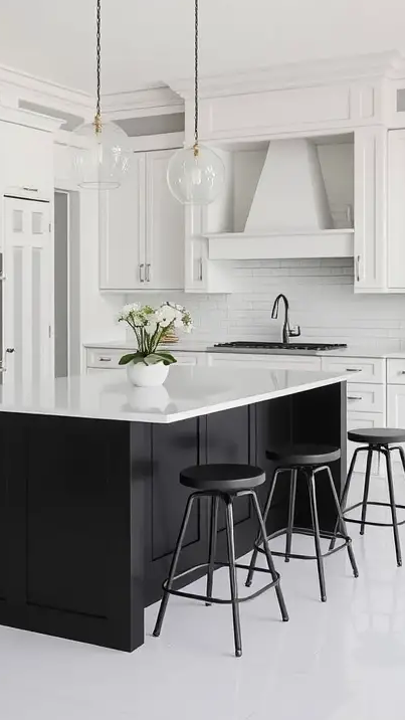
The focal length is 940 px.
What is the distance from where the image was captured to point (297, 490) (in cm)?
519

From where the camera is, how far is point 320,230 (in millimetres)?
6790

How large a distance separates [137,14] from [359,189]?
2.08 meters

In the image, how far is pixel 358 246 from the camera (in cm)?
664

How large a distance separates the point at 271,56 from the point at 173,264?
1.91m

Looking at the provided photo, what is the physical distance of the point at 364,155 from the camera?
6.56 metres

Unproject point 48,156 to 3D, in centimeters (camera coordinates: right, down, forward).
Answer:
(-115, -152, 701)

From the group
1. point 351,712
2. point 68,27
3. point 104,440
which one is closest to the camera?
point 351,712

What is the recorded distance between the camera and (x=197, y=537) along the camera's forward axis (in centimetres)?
422

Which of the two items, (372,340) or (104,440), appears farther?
(372,340)

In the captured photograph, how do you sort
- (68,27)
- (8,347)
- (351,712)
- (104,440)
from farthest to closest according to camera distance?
(8,347), (68,27), (104,440), (351,712)

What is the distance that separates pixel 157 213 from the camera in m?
7.55

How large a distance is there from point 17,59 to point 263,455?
10.9 feet

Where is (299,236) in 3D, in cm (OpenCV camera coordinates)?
(72, -90, 685)

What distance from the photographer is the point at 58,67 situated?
21.6 feet

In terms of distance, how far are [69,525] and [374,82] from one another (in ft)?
13.9

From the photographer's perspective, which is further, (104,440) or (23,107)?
(23,107)

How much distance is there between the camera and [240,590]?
163 inches

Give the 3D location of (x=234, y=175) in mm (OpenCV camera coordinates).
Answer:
(260, -1489, 7538)

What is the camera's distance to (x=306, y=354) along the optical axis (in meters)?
6.66

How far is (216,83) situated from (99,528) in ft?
14.3

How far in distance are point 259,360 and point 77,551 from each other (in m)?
3.53

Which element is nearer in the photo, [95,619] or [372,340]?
[95,619]
